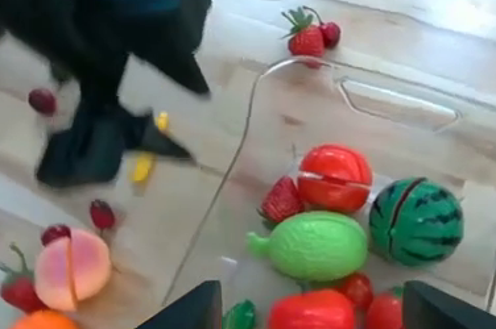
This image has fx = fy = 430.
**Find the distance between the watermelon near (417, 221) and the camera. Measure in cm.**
26.4 cm

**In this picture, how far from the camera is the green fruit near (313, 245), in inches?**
11.1 in

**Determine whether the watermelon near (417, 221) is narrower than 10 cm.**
yes

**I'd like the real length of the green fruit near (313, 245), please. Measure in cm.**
8.5 cm

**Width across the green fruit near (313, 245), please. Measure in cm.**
4.6 cm

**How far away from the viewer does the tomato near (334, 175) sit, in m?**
0.298 m

